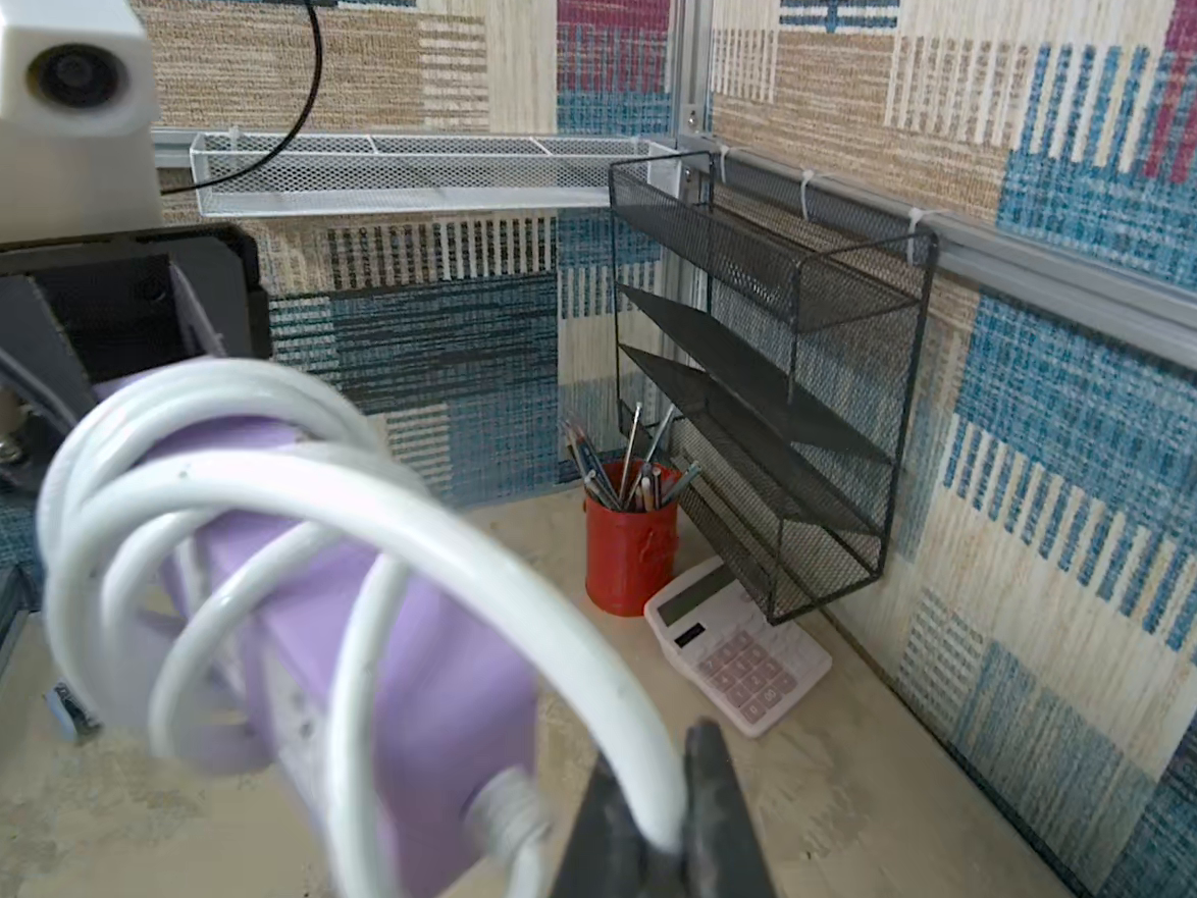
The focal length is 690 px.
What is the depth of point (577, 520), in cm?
82.0
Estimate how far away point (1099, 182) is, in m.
0.418
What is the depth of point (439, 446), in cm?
85.6
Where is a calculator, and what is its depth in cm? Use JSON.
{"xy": [753, 664], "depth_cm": 61.9}
